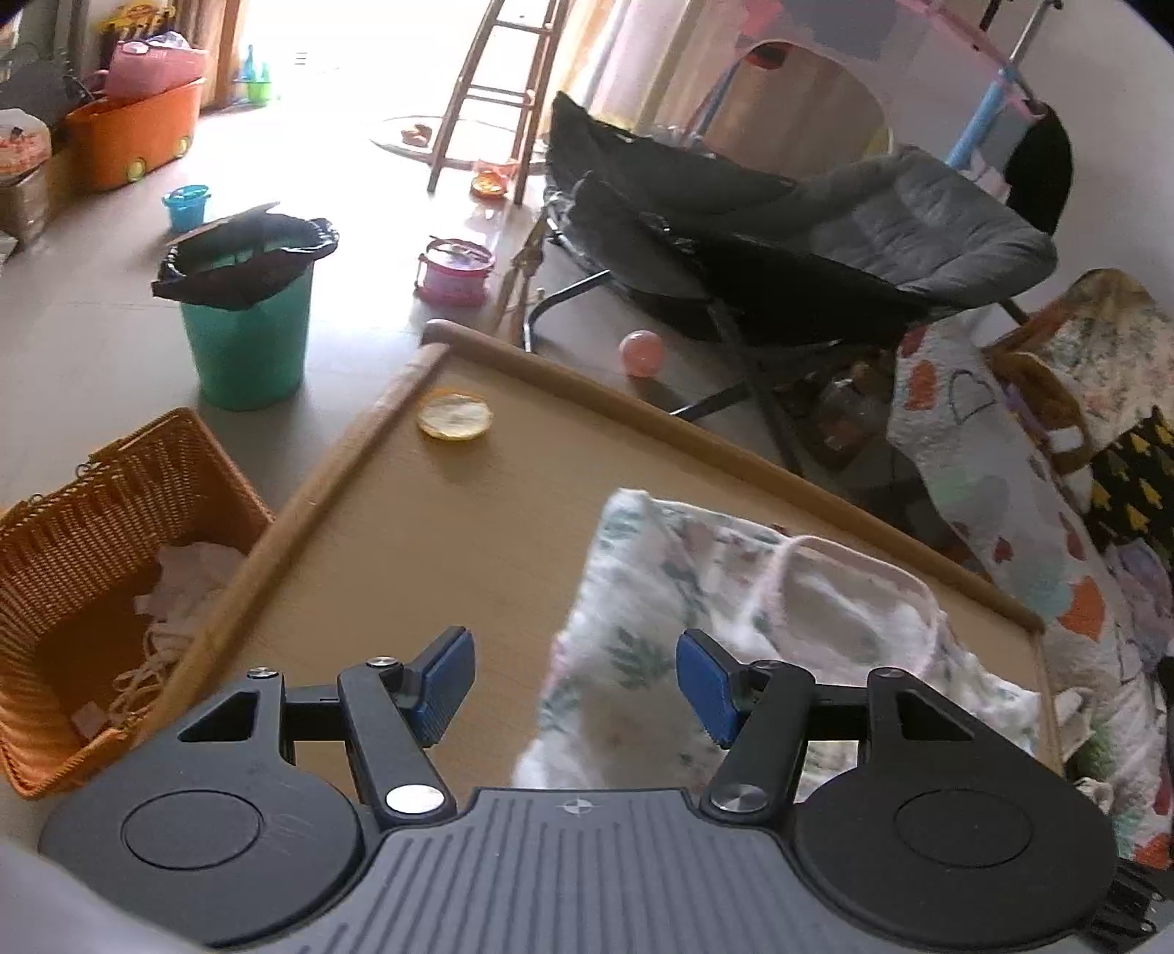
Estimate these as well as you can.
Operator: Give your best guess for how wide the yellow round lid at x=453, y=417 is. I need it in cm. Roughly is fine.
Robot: Around 3 cm
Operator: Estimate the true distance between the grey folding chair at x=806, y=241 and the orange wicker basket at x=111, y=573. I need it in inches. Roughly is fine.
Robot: Around 48 in
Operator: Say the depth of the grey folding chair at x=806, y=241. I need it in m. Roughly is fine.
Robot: Around 0.87 m
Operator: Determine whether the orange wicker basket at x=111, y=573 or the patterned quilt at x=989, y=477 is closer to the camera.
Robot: The orange wicker basket
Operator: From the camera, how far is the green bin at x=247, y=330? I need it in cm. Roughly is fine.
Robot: Around 63 cm
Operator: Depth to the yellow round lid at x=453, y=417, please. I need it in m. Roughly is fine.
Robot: Around 0.24 m
